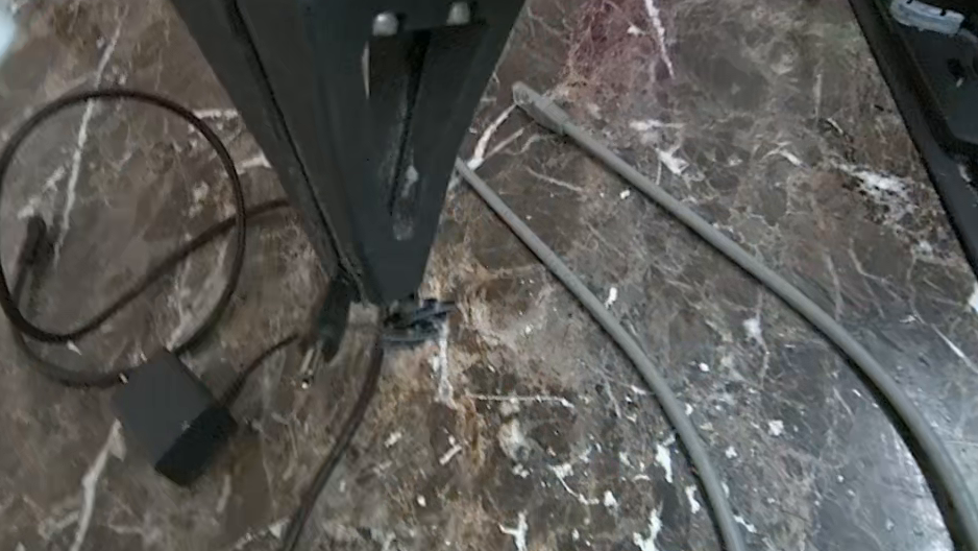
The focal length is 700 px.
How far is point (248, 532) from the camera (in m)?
0.30
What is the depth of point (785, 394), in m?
0.27
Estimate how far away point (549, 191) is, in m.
0.37
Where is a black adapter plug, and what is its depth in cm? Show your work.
Pixel: (178, 423)
Edges: (130, 372), (211, 461)
Apparent size = sqrt((211 - 130)^2 + (461 - 372)^2) = 120 px
Physical size: about 5.8 cm
Depth = focal length * physical size / apparent size = 700 * 5.8 / 120 = 33.8 cm
